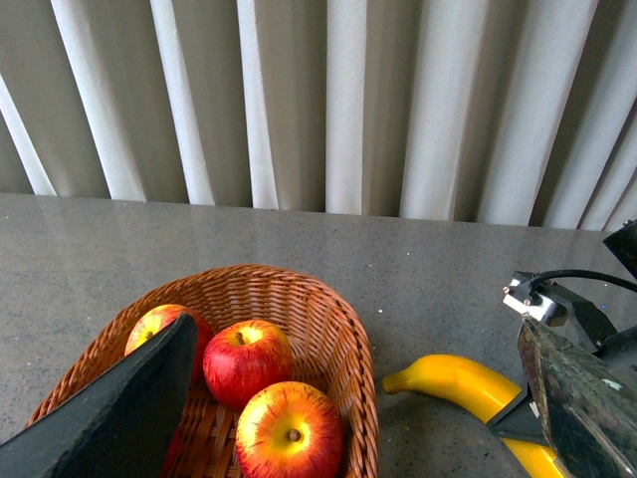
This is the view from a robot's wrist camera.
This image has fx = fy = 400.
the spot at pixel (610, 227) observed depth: 64.8 centimeters
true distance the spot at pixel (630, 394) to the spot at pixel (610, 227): 72.1 centimeters
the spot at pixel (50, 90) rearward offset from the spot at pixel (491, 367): 25.2 centimeters
